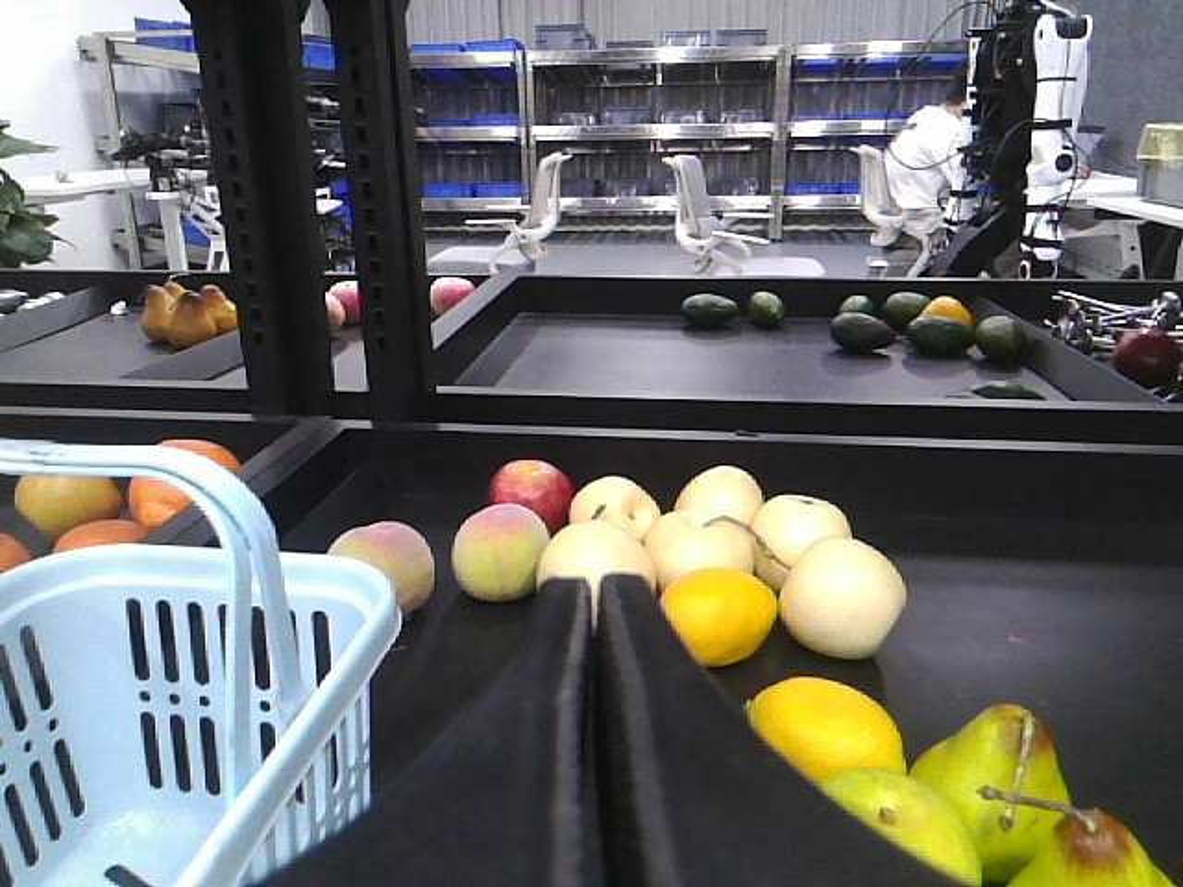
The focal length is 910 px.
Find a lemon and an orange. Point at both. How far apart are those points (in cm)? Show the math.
Lemon: pixel (721, 608), depth: about 59.3 cm
Orange: pixel (113, 531), depth: about 68.2 cm
Difference in the image plane: about 43.8 cm
Depth difference = 68.2 - 59.3 = 8.9 cm
Straight-line distance = sqrt(difference in the image plane^2 + depth difference^2) = sqrt(43.8^2 + 8.9^2) = 44.7 cm
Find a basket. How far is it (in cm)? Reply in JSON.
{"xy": [187, 716], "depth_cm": 46.7}
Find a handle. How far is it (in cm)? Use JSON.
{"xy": [235, 512], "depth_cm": 30.7}
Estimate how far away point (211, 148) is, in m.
0.86
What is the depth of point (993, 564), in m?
0.75
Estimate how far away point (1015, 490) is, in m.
0.82
